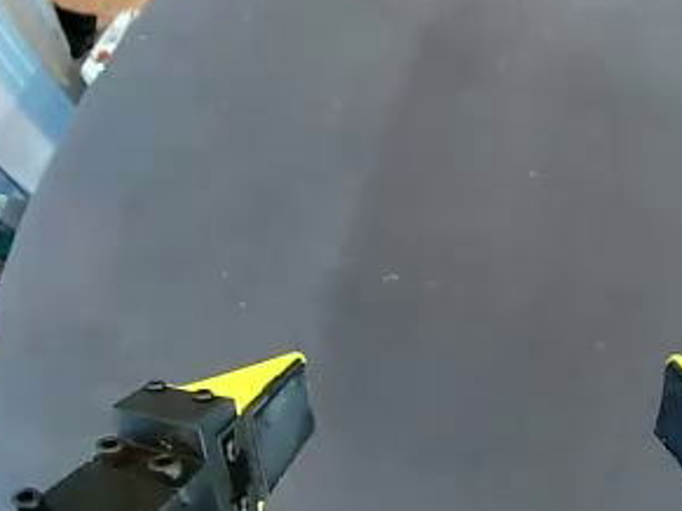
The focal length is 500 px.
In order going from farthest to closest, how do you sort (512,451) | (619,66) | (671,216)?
(619,66) > (671,216) > (512,451)

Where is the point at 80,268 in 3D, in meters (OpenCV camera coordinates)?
(-0.224, 0.018, 0.378)

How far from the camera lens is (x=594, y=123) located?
355 mm

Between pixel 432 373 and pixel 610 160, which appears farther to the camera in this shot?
pixel 610 160

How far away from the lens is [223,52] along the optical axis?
42.6 cm

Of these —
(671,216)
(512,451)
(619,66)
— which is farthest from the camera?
(619,66)

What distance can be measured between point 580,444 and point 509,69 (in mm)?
307

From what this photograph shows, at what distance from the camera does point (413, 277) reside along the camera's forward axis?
13.36 inches

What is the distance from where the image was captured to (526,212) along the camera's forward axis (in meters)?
0.34

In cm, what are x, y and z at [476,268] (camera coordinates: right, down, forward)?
(9.4, 1.0, 33.4)

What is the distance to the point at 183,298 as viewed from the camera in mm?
357

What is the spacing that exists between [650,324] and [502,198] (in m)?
0.15

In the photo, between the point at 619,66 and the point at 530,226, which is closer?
the point at 530,226

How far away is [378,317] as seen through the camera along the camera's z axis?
33.4cm

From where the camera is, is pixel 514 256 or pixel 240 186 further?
pixel 240 186

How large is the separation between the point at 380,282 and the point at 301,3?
0.926 feet

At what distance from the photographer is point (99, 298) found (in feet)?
1.21

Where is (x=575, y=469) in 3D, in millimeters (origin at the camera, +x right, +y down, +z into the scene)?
(144, 150, 283)

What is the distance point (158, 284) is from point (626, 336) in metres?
0.35

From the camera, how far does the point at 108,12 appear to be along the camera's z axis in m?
1.52

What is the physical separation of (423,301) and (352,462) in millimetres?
121

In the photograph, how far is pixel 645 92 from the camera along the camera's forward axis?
14.07 inches

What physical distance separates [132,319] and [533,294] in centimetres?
29.9
